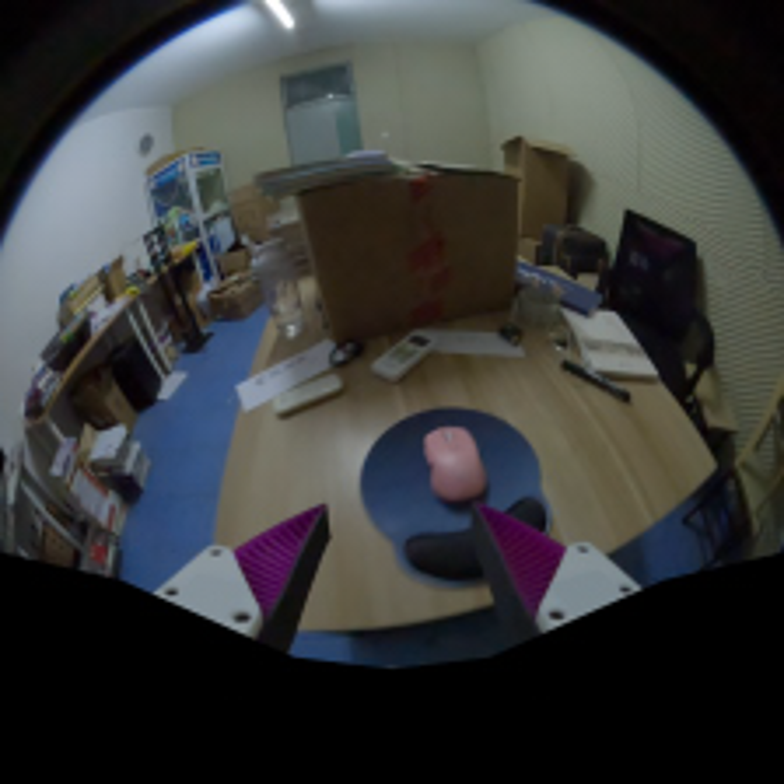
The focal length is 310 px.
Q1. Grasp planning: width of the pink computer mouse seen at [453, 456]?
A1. 5.6cm.

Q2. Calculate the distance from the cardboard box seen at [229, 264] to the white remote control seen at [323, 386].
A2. 300.5cm.

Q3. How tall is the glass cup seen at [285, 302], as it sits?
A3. 12.7cm.

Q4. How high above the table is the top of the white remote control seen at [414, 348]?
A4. 1.7cm.

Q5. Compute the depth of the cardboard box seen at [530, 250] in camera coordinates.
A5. 182.8cm.

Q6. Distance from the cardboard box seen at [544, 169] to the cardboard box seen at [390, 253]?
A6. 195.9cm.

